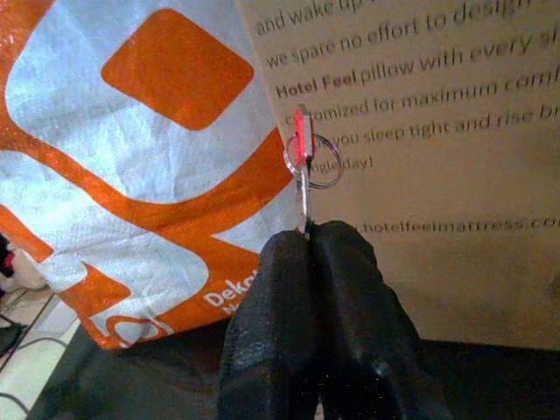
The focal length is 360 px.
key visible: Yep
closest between the surface at (137, 215) and the surface at (133, 330): The surface at (137, 215)
